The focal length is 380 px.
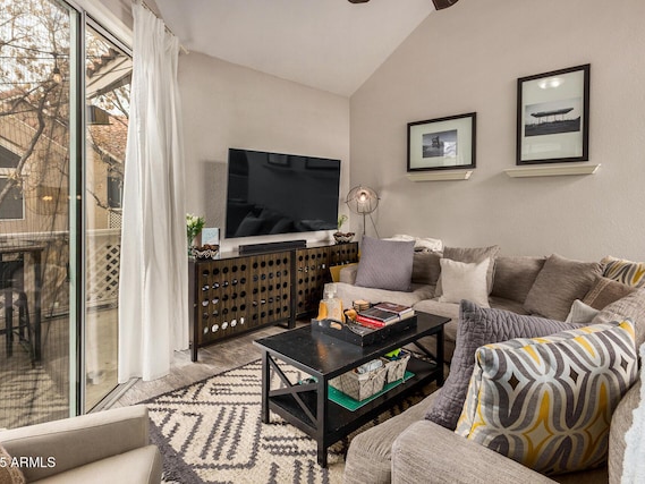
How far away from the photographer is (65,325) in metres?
2.06

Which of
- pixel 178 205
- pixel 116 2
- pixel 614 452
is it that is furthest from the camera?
pixel 178 205

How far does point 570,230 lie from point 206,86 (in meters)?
3.38

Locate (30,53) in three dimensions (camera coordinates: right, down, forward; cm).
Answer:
(-129, -83, 174)

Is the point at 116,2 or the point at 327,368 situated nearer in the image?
the point at 327,368

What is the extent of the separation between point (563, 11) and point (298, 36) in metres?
2.28

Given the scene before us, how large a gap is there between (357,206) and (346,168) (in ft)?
2.06

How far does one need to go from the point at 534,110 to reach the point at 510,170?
1.76 ft

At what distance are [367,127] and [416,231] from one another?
4.61ft

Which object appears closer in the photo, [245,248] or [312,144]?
[245,248]

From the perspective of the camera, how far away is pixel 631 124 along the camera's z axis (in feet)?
9.23

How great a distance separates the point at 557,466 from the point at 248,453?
138 cm

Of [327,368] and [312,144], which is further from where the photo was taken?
[312,144]

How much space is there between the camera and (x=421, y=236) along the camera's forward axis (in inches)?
162

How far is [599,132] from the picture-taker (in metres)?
2.96

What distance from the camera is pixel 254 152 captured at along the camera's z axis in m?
3.49

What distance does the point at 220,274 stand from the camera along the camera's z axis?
10.3 ft

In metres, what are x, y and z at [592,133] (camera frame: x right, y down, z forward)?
(2.17, -0.88, 2.99)

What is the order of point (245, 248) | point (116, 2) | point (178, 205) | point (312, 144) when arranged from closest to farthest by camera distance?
1. point (116, 2)
2. point (178, 205)
3. point (245, 248)
4. point (312, 144)

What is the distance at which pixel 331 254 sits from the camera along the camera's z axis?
4050mm

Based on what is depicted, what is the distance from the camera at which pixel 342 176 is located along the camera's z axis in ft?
15.5

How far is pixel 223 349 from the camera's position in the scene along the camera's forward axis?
10.5 feet

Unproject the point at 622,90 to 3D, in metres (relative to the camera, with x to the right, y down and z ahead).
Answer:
(2.31, -1.17, 2.85)
